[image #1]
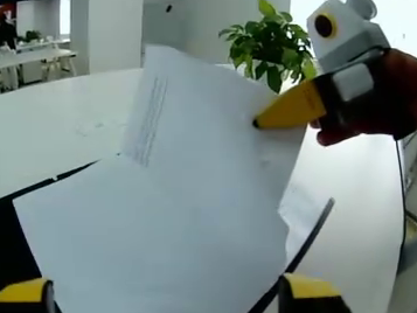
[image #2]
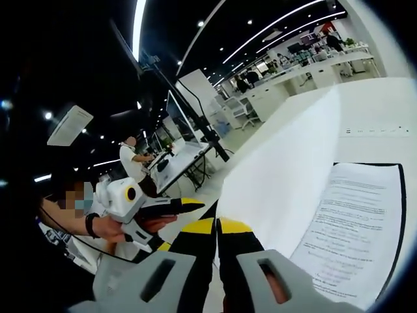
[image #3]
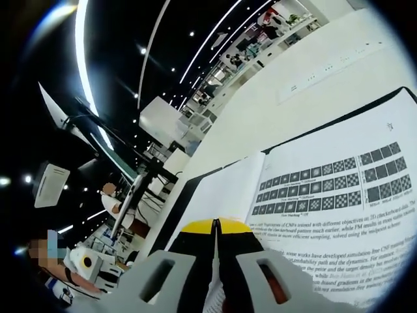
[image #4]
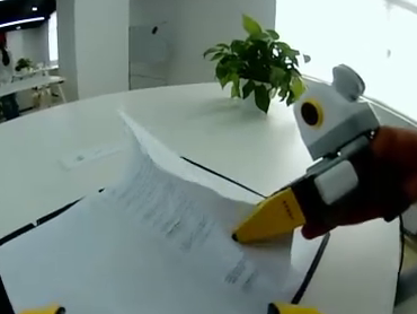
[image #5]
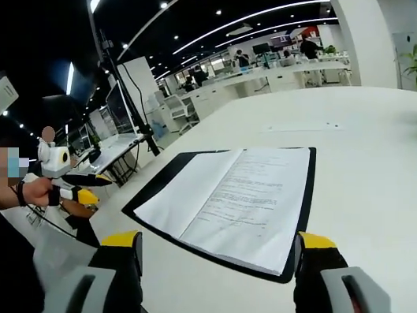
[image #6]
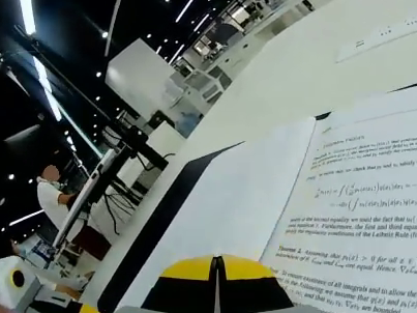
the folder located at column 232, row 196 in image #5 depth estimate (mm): 320
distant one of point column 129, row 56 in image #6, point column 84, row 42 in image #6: point column 129, row 56 in image #6
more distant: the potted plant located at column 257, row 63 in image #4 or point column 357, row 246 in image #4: potted plant located at column 257, row 63 in image #4
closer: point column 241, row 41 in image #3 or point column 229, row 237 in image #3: point column 229, row 237 in image #3
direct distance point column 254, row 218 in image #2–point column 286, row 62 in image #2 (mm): 5744
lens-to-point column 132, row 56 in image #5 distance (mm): 3971
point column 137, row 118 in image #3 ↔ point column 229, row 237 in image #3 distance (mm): 5168
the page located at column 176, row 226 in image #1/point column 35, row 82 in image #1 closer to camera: page located at column 176, row 226 in image #1
